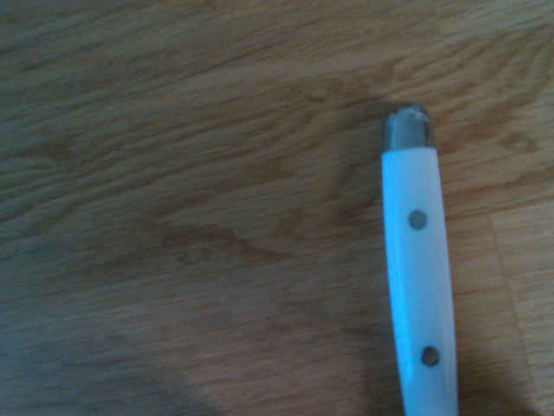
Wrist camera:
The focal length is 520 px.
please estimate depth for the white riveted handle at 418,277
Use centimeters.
About 12.6 centimeters from the camera.
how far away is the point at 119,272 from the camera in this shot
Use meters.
About 0.147 meters.
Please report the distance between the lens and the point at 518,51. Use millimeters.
Roughly 145 millimeters.
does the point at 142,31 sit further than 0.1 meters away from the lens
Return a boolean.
true
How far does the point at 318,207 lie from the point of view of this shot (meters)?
0.145 meters.
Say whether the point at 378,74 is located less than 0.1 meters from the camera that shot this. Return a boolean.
false
